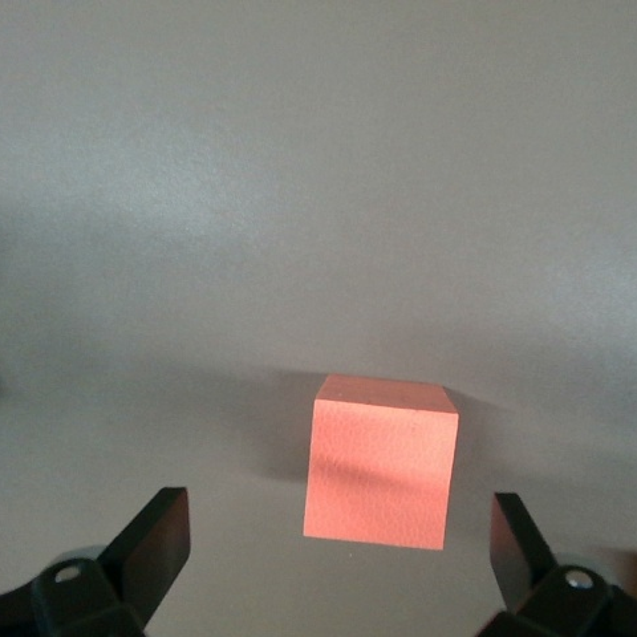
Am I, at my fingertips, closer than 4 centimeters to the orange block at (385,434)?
No
